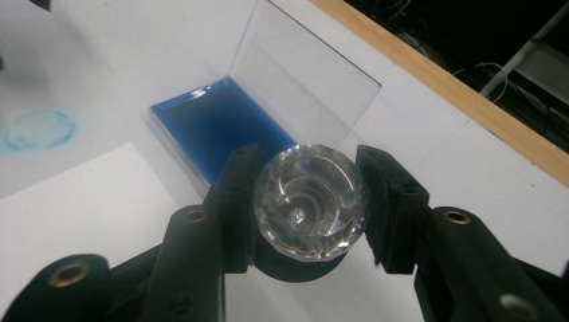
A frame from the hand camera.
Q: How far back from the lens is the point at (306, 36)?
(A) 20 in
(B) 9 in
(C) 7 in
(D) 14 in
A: (B) 9 in
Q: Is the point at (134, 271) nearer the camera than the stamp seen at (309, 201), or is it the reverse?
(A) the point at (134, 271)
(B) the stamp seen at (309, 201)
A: (A) the point at (134, 271)
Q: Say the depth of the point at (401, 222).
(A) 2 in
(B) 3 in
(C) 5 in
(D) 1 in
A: (B) 3 in
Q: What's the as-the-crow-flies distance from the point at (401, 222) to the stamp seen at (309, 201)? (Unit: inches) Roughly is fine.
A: 1 in
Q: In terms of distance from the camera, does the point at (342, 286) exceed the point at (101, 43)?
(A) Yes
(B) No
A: (B) No
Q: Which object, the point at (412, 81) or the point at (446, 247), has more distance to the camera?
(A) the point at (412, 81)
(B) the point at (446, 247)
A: (A) the point at (412, 81)
